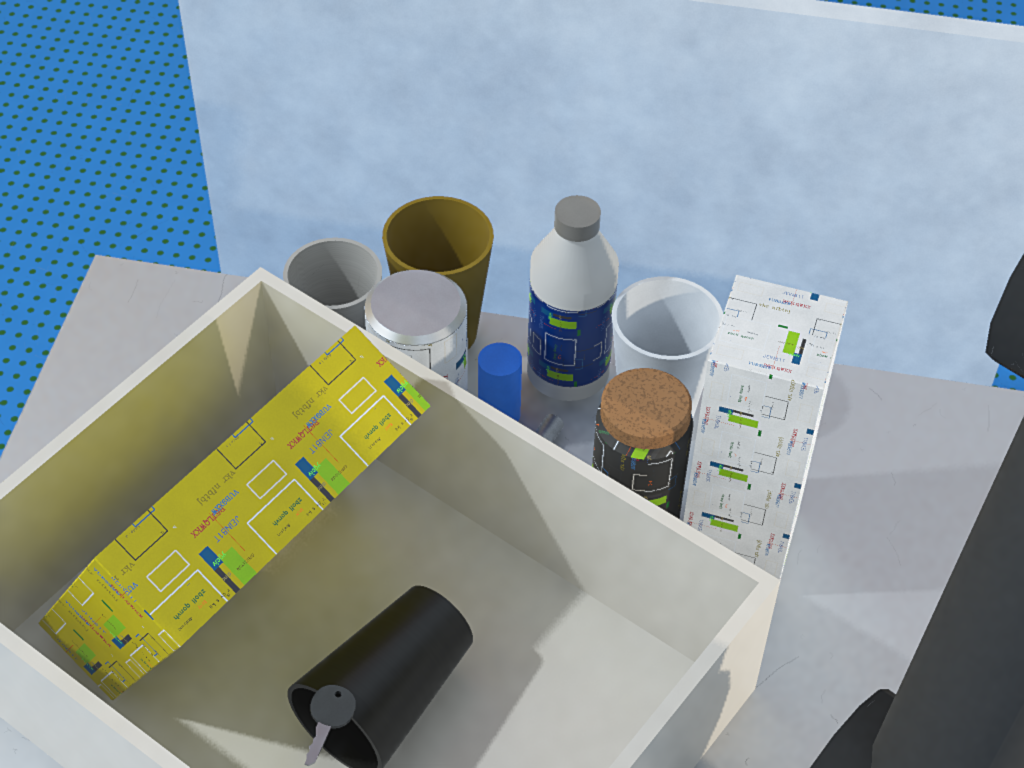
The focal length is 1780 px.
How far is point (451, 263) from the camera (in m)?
1.277
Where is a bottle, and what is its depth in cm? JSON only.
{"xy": [572, 304], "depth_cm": 117.7}
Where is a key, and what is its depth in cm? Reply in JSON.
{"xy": [329, 715], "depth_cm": 100.0}
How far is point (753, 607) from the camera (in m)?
1.001
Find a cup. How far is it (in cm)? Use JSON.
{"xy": [666, 329], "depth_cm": 122.5}
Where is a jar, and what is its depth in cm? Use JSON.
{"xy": [645, 435], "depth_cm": 106.2}
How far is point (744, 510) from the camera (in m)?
1.093
